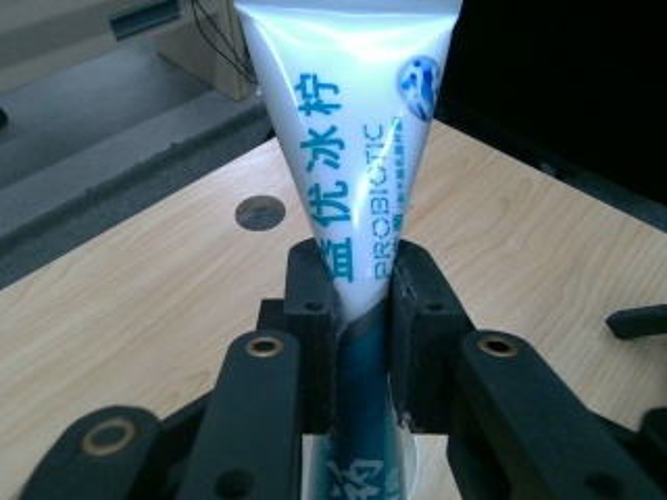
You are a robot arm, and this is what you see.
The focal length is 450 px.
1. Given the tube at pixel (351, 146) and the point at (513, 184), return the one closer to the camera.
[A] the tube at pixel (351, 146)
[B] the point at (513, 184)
A
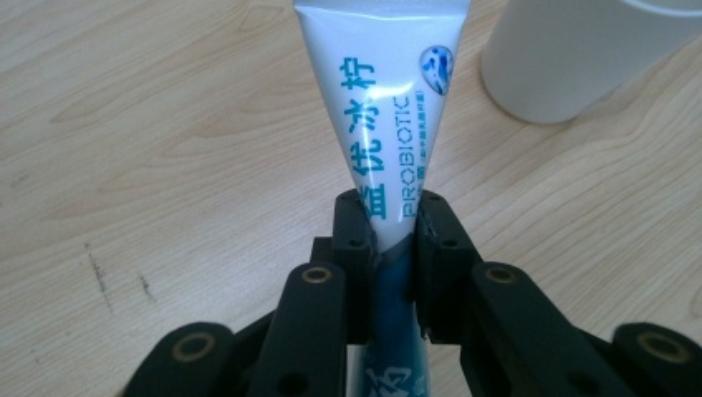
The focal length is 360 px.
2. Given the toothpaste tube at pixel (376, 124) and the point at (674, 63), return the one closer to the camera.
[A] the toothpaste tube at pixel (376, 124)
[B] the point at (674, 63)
A
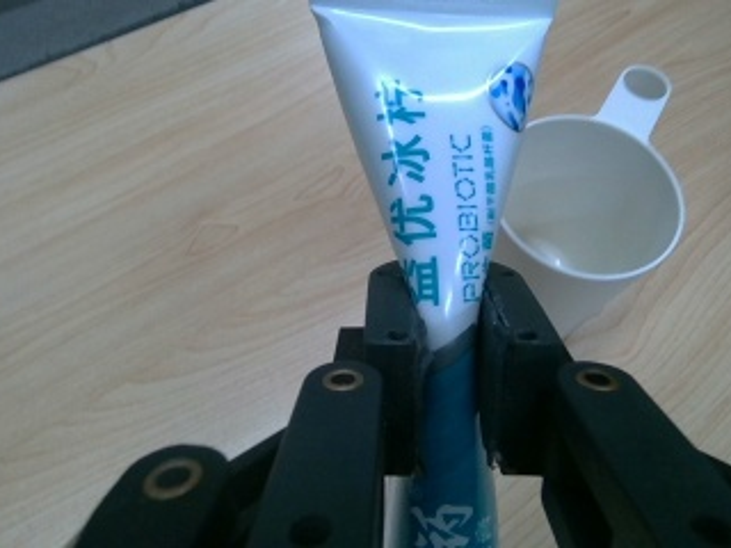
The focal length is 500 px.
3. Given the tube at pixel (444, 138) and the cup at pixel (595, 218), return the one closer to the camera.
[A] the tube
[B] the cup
A
